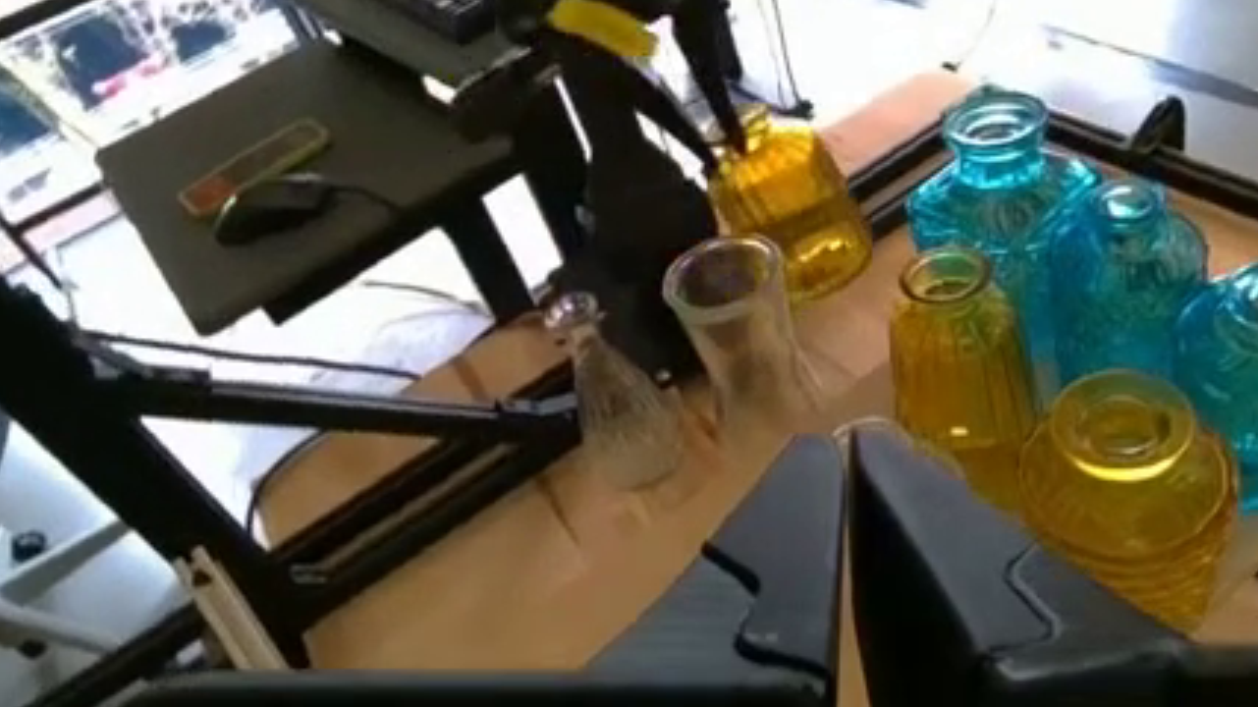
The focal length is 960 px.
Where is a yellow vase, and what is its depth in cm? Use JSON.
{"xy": [1126, 463], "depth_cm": 30.7}
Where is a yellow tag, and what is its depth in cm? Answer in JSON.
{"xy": [584, 19], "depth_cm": 36.8}
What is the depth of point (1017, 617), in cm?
6.3
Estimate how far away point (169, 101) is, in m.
2.960
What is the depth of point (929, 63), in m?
2.760
